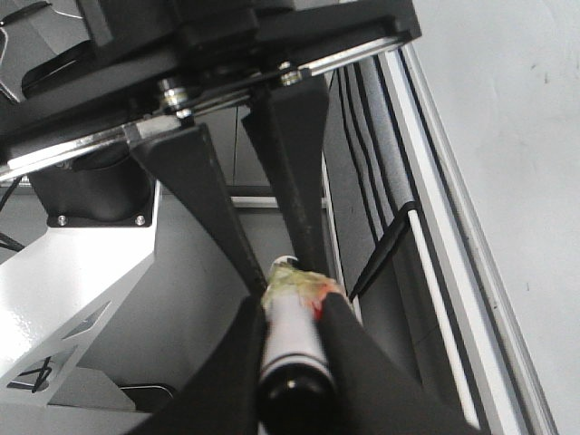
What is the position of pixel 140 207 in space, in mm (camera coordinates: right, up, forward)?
(-145, 0, 422)

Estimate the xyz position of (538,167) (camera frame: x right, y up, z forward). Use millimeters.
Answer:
(165, 28, 302)

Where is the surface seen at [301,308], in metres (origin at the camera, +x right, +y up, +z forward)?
(0.002, -0.026, 0.113)

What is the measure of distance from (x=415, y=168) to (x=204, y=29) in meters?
0.397

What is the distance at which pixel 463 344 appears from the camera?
0.407m

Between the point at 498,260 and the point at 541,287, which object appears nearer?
the point at 541,287

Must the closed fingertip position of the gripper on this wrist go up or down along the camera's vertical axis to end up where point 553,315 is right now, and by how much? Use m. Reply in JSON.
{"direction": "down", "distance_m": 0.038}

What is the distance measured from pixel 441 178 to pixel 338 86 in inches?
15.97

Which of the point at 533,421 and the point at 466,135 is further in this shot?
the point at 466,135

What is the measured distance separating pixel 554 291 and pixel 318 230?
0.213 metres

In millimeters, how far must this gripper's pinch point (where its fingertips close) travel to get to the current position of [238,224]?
43

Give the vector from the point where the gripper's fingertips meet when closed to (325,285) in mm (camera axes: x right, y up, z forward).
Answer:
(9, 8, 18)

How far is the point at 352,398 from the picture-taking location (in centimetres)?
6.9

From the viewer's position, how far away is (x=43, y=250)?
0.399 m

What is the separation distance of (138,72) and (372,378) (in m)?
0.098

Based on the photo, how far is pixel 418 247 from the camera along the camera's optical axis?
1.590 feet

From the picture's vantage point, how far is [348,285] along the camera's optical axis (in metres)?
0.747

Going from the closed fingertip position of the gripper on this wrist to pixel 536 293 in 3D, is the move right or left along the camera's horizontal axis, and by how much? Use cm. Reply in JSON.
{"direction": "right", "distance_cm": 16.4}

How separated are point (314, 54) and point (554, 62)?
220mm

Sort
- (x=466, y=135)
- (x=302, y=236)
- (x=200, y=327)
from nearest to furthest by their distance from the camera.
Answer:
(x=302, y=236), (x=466, y=135), (x=200, y=327)

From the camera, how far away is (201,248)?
1230mm

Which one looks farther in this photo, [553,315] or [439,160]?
[439,160]

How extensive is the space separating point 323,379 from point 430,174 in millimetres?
410

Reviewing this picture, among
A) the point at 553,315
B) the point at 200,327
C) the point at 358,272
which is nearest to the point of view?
the point at 553,315

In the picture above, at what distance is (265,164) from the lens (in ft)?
0.527

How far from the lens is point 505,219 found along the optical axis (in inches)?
13.25

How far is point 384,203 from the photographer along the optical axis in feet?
1.875
